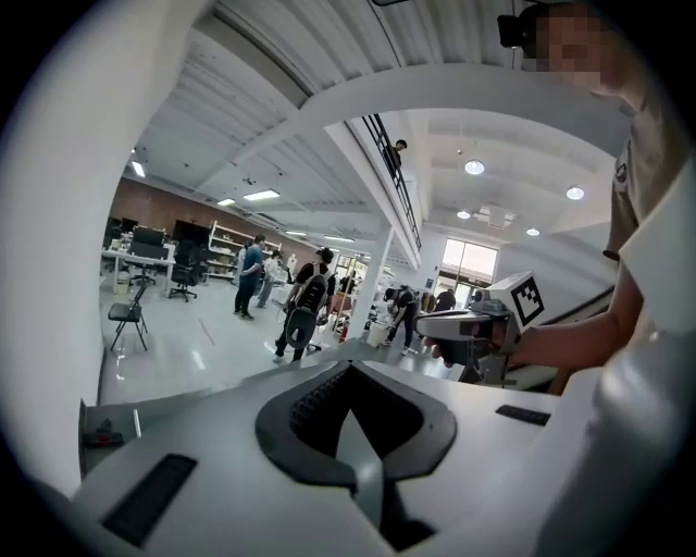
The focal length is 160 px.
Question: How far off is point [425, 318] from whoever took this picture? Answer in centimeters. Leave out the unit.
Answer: 23.6

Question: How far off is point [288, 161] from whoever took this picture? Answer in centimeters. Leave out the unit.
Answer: 215.6

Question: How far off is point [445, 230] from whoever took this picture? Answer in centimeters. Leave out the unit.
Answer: 701.8

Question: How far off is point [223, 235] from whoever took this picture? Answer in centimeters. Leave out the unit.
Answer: 488.6

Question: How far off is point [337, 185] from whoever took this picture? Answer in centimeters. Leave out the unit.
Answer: 265.9

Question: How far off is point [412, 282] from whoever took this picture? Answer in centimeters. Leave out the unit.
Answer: 758.7

